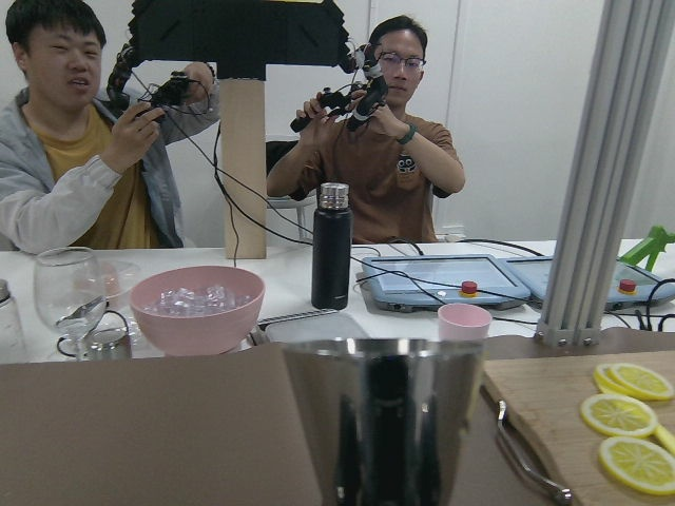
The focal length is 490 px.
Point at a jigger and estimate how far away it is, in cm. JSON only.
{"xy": [385, 405], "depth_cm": 14.6}
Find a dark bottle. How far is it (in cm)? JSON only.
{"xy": [333, 221], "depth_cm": 83.4}
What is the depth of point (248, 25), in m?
0.976
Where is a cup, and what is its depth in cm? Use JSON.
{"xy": [462, 322], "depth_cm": 73.5}
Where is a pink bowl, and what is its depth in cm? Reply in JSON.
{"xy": [209, 334], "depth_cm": 65.9}
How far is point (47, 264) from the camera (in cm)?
55.5
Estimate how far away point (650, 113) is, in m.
0.497
